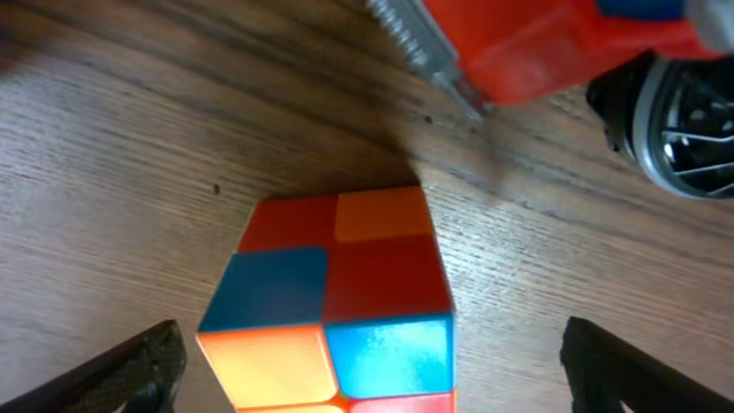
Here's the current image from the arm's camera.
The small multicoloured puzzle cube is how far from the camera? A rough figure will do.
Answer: 69 millimetres
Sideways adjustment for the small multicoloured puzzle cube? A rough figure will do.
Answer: left by 6 millimetres
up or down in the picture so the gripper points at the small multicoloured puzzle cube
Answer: up
